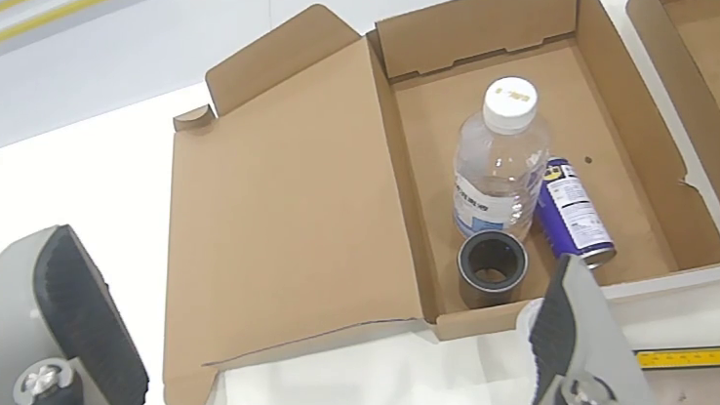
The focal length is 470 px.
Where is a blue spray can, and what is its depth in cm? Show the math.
Pixel: (575, 210)
Opposite edges: (543, 229), (591, 203)
Span in pixels = √((591 − 543)² + (229 − 203)²) = 55 px
Physical span ≈ 4.3 cm
Depth = focal length × physical span / span in pixels = 470 × 4.3 / 55 = 36.7 cm
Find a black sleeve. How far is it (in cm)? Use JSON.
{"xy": [492, 272], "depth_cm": 37.6}
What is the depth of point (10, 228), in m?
0.614
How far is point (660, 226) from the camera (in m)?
0.391
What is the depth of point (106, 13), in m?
2.260
